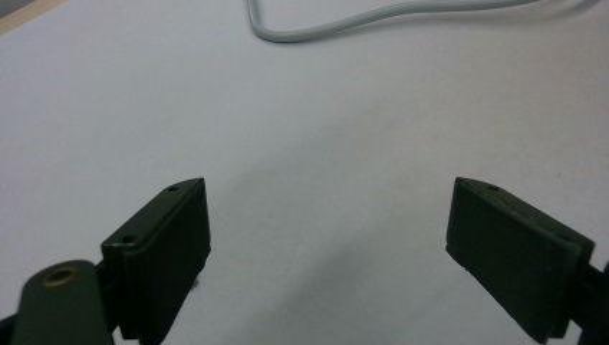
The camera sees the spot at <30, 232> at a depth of eight inches.
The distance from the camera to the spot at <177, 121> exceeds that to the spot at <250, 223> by two inches.
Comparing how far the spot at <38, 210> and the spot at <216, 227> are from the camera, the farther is the spot at <38, 210>.
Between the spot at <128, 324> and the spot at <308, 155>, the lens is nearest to the spot at <128, 324>.
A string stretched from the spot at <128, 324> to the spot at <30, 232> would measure seven inches.
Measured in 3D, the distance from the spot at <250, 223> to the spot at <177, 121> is four inches.
